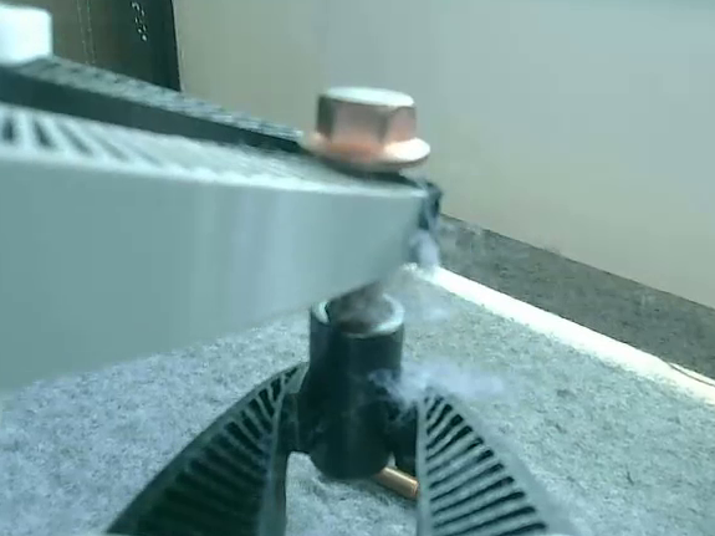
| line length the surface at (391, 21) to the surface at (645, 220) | 28.7 cm |
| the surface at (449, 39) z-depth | 48.9 cm |
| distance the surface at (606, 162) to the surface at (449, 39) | 17.2 cm |
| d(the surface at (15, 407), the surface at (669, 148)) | 44.8 cm |
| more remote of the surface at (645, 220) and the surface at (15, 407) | The surface at (645, 220) |
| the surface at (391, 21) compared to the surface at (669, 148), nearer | The surface at (669, 148) |
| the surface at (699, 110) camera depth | 38.4 cm |
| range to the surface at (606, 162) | 43.8 cm |
